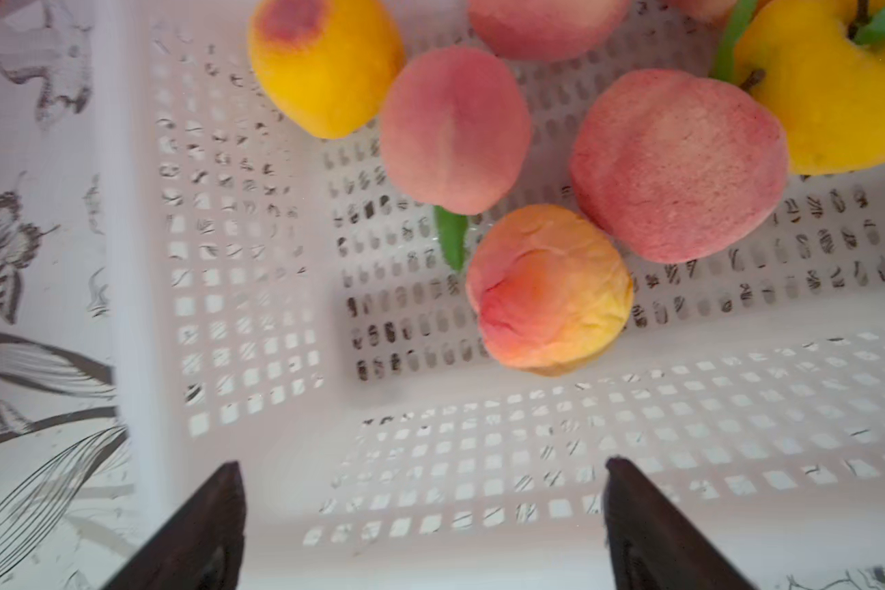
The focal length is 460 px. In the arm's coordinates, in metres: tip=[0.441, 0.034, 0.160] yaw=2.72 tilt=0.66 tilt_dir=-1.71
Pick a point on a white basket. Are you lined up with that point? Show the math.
White basket: at (486, 536)
Spot straight below the gripper: (485, 382)
Error right in the image ~ 0.007 m
Error up in the image ~ -0.029 m
Image right, in the arm's axes = (cos(yaw), sin(yaw)) = (cos(2.72), sin(2.72)) = (-0.912, 0.409)
Image up, in the arm's axes = (-sin(yaw), cos(yaw)) = (-0.409, -0.912)
Move = error right * image right + error up * image up = 0.007 * (-0.912, 0.409) + (-0.029) * (-0.409, -0.912) = (0.005, 0.029) m
New position = tip + move = (0.441, 0.034) + (0.005, 0.029) = (0.446, 0.063) m
Length of the move = sqrt(0.005**2 + 0.029**2) = 0.029 m
Lined up (within 0.02 m)? 0.029 >= 0.02, so no
